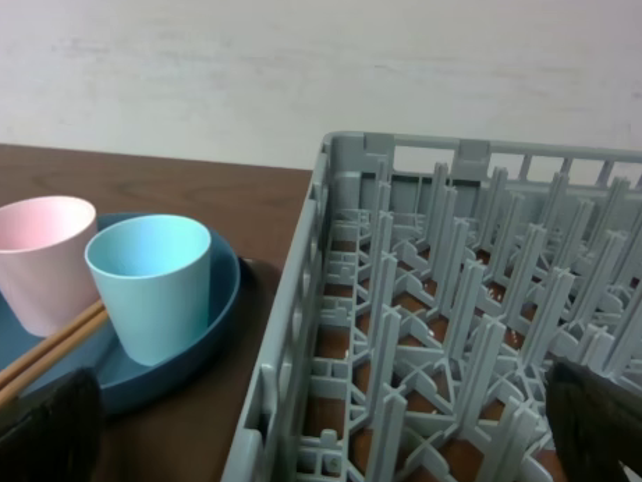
Q1. Find the depth of the point at (x=435, y=194).
A1. 45.1 cm

Q2. what is distance of the point at (x=339, y=280) to the camera
A2. 38.7 cm

Q3. How long would a straight line from the point at (x=340, y=56) to the point at (x=435, y=194) be?
A3. 21.4 cm

Q4. Can you tell how far the point at (x=199, y=293) is from the camera?
A4. 28.2 cm

Q5. What's the 3D distance the point at (x=599, y=233) to the point at (x=141, y=250)?
A5. 40.0 cm

Q6. Please report the distance between the lens and the point at (x=340, y=56).
A6. 53.7 cm

Q7. Camera distance of the point at (x=599, y=233)?
A7. 42.2 cm

